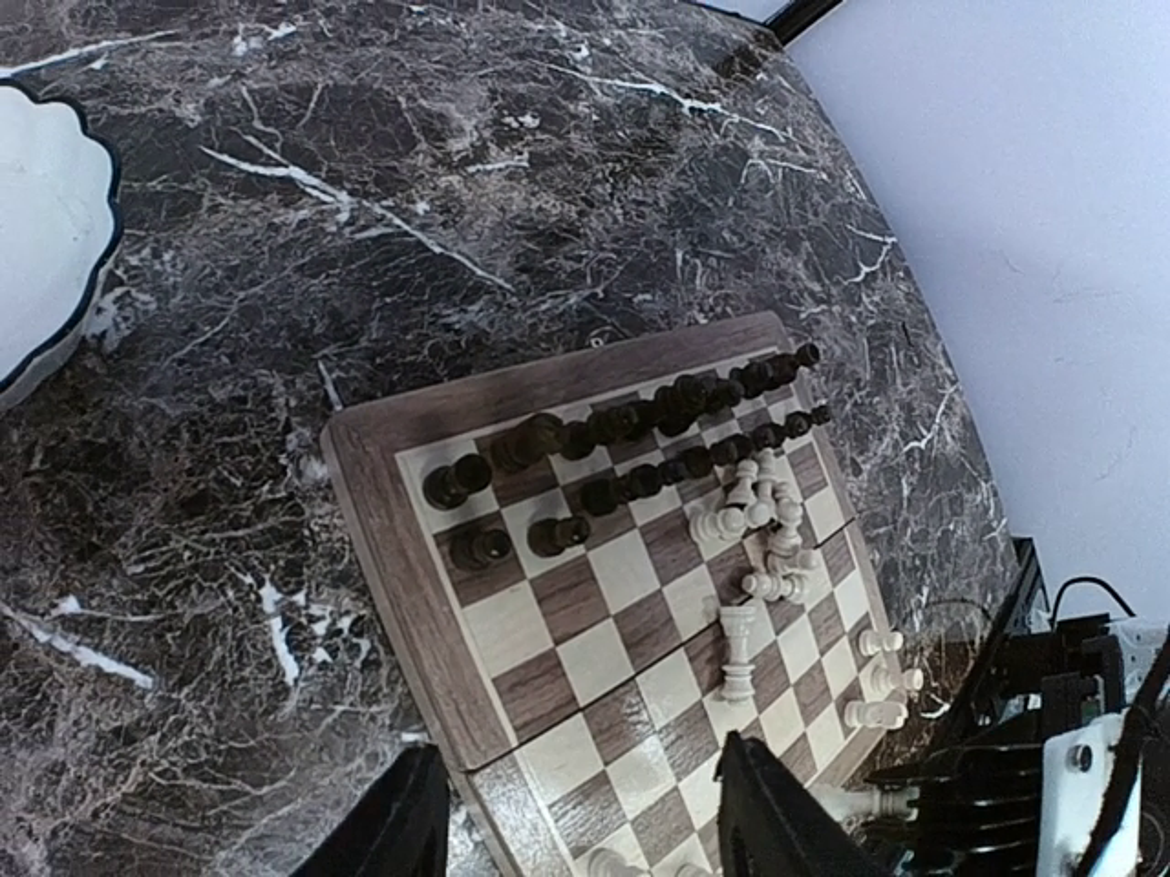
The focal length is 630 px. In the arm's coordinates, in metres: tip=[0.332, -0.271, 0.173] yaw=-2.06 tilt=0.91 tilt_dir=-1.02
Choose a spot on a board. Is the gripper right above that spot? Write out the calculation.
Board: at (534, 647)
Going straight down, the gripper lands at: (358, 699)
Error right in the image ~ 0.064 m
Error up in the image ~ 0.023 m
Image right, in the arm's axes = (cos(yaw), sin(yaw)) = (cos(-2.06), sin(-2.06)) = (-0.470, -0.883)
Image up, in the arm's axes = (-sin(yaw), cos(yaw)) = (0.883, -0.470)
Move = error right * image right + error up * image up = 0.064 * (-0.470, -0.883) + 0.023 * (0.883, -0.470) = (-0.010, -0.067) m
Goal = tip + move = (0.332, -0.271) + (-0.010, -0.067) = (0.322, -0.338) m
Distance to move = sqrt((-0.010)**2 + (-0.067)**2) = 0.068 m
Lined up (within 0.02 m)? 0.068 >= 0.02, so no
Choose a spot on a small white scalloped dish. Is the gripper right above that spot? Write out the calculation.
Small white scalloped dish: at (59, 172)
Going straight down, the gripper lands at: (358, 699)
Error right in the image ~ -0.161 m
Error up in the image ~ 0.185 m
Image right, in the arm's axes = (cos(yaw), sin(yaw)) = (cos(-2.06), sin(-2.06)) = (-0.470, -0.883)
Image up, in the arm's axes = (-sin(yaw), cos(yaw)) = (0.883, -0.470)
Move = error right * image right + error up * image up = -0.161 * (-0.470, -0.883) + 0.185 * (0.883, -0.470) = (0.239, 0.055) m
Goal = tip + move = (0.332, -0.271) + (0.239, 0.055) = (0.571, -0.216) m
Distance to move = sqrt(0.239**2 + 0.055**2) = 0.245 m
Lined up (within 0.02 m)? 0.245 >= 0.02, so no
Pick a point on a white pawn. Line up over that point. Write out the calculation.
White pawn: at (887, 713)
Going straight down, the gripper lands at: (358, 699)
Error right in the image ~ 0.278 m
Error up in the image ~ -0.028 m
Image right, in the arm's axes = (cos(yaw), sin(yaw)) = (cos(-2.06), sin(-2.06)) = (-0.470, -0.883)
Image up, in the arm's axes = (-sin(yaw), cos(yaw)) = (0.883, -0.470)
Move = error right * image right + error up * image up = 0.278 * (-0.470, -0.883) + (-0.028) * (0.883, -0.470) = (-0.155, -0.232) m
Goal = tip + move = (0.332, -0.271) + (-0.155, -0.232) = (0.177, -0.503) m
Distance to move = sqrt((-0.155)**2 + (-0.232)**2) = 0.279 m
Lined up already (within 0.02 m)? 0.279 >= 0.02, so no
